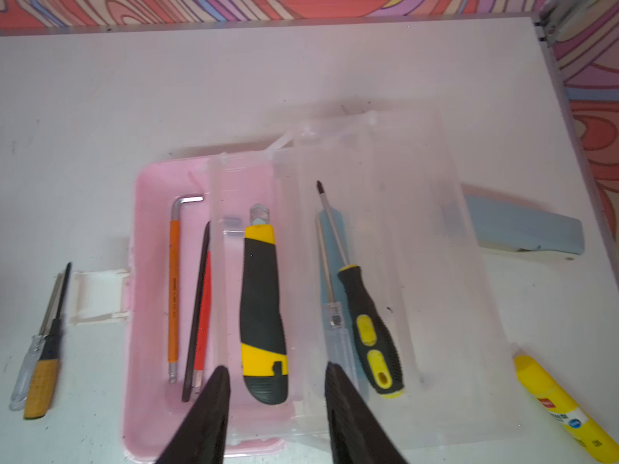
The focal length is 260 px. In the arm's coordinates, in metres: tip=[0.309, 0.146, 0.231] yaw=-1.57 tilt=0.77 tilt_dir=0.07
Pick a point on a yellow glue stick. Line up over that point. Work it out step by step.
Yellow glue stick: pixel (539, 382)
Going straight down, the gripper lands at: (280, 343)
Error right in the picture ≈ 0.260 m
Error up in the picture ≈ -0.040 m
Picture right, in the arm's axes = (cos(yaw), sin(yaw)) = (cos(-1.57), sin(-1.57)) = (0.001, -1.000)
Picture up, in the arm's axes = (-sin(yaw), cos(yaw)) = (1.000, 0.001)
Move = error right × picture right + error up × picture up = 0.260 × (0.001, -1.000) + (-0.040) × (1.000, 0.001) = (-0.040, -0.260) m
New position = tip + move = (0.309, 0.146) + (-0.040, -0.260) = (0.269, -0.114) m
Length of the move = √((-0.040)² + (-0.260)²) = 0.263 m
Lined up before moving (within 0.02 m)? 0.263 ≥ 0.02, so no
